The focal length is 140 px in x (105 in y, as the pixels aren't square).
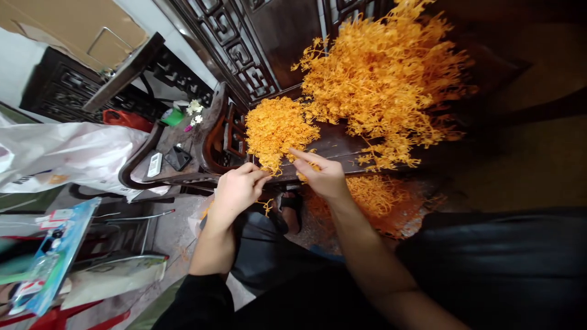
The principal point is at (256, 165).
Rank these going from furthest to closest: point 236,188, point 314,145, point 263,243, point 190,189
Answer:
point 190,189
point 314,145
point 263,243
point 236,188

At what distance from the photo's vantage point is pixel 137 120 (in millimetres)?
771

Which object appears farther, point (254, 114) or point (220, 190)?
point (254, 114)

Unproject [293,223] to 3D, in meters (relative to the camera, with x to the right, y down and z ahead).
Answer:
(0.162, 0.339, 0.636)

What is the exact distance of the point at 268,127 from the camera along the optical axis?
460 millimetres

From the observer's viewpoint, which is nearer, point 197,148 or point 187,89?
point 197,148

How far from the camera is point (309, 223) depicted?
0.69 m

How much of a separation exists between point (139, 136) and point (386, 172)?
3.499ft

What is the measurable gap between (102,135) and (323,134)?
0.86 metres

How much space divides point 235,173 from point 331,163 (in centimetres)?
16.7

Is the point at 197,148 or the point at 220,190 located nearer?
the point at 220,190

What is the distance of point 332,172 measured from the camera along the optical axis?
24.3 cm

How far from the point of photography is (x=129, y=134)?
626mm

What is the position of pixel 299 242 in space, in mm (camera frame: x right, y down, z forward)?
(200, 477, 675)

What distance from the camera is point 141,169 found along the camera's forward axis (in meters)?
0.66

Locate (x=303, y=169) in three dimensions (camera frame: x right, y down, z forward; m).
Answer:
(0.081, 0.010, 0.247)

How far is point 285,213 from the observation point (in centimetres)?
66.2

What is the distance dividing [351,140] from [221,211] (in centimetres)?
48.4

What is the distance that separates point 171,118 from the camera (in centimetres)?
68.7

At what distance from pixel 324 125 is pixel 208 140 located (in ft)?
1.31

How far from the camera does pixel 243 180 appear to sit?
0.24 metres

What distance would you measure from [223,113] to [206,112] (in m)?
0.13

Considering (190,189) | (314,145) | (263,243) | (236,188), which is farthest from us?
(190,189)
